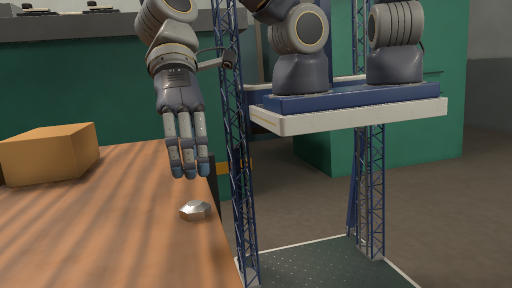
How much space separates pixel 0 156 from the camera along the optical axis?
63.1 cm

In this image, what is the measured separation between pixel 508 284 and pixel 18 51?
2.87 m

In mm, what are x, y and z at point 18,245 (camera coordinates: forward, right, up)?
(402, -287, -123)

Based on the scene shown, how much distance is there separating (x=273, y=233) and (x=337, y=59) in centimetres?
150.4

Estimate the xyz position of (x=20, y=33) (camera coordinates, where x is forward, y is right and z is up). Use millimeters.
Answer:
(1998, -1412, 663)

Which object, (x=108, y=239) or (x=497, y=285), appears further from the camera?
(x=497, y=285)

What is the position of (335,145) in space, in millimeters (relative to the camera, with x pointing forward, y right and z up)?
(2830, 675, -13)

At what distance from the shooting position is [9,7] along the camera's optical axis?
246.6 centimetres

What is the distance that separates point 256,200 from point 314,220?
1.816 ft

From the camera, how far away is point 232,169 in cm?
116.6

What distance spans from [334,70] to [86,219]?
98.45 inches

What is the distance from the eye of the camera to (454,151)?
10.311ft

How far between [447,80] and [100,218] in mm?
3236

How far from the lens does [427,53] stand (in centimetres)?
287.5

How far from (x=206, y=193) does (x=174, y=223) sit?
4.10 inches

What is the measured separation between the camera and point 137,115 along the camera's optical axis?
7.571ft

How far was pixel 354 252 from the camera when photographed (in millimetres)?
1405

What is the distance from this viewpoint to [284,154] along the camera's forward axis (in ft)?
12.51

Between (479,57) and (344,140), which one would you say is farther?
(479,57)

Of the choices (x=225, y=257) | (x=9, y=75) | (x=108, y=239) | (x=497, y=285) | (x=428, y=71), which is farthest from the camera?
(x=428, y=71)

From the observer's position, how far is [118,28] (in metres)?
2.12

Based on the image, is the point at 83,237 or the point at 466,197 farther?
the point at 466,197

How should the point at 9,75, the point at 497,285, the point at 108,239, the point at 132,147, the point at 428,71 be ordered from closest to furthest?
the point at 108,239, the point at 132,147, the point at 497,285, the point at 9,75, the point at 428,71
